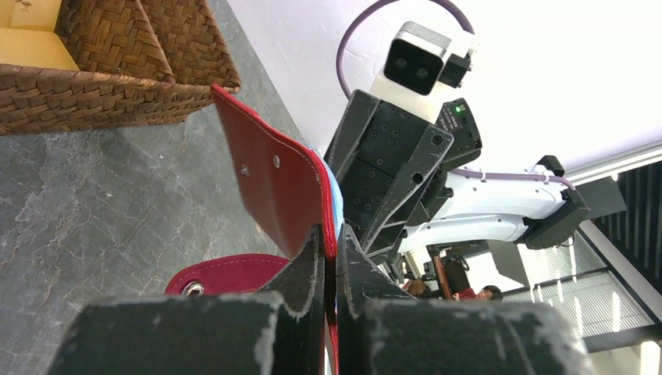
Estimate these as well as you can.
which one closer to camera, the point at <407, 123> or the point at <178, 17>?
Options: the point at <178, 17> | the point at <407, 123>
the point at <407, 123>

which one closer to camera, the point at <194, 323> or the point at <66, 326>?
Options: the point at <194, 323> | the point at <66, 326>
the point at <194, 323>

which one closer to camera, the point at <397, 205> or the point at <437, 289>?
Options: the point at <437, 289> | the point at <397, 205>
the point at <397, 205>

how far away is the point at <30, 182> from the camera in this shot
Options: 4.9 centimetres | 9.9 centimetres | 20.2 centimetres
20.2 centimetres

